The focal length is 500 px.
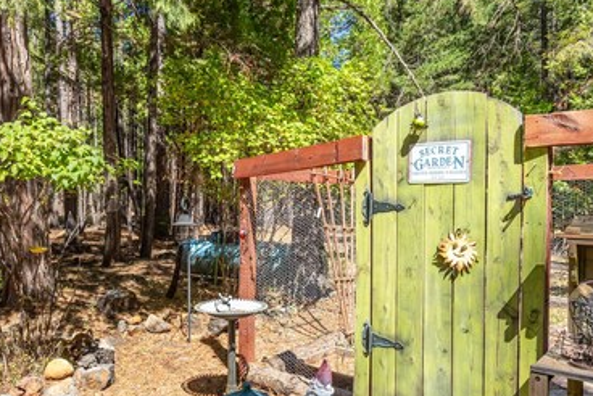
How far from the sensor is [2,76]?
17.1 feet

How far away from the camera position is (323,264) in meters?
7.20

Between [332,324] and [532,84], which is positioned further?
[532,84]

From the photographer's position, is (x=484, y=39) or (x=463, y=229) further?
(x=484, y=39)

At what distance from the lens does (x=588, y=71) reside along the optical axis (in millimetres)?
9890

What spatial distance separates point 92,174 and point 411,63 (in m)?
14.4

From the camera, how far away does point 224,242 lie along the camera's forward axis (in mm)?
7468

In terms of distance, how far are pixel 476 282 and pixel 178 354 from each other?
11.7 ft

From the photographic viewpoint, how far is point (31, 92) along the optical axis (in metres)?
5.37

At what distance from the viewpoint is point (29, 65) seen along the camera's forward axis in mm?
5342

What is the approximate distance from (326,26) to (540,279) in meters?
10.5

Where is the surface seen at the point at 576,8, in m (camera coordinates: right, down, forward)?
(5.91, -4.03, 11.60)

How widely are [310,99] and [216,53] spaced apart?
63.4 inches

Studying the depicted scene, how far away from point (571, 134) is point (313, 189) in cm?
393

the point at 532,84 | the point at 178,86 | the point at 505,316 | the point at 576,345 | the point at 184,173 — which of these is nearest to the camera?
the point at 576,345

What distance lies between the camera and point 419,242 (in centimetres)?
302

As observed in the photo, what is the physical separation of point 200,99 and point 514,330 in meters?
4.67

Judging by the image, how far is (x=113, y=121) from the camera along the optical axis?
8974mm

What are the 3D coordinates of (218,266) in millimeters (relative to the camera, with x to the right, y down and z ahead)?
(-1246, 1080, 7704)

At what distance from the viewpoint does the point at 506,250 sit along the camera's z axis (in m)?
2.74

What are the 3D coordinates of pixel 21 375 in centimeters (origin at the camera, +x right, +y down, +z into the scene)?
(-250, 162, 424)

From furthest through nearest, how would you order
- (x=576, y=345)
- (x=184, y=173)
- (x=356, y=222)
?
(x=184, y=173), (x=356, y=222), (x=576, y=345)

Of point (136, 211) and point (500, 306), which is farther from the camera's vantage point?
point (136, 211)
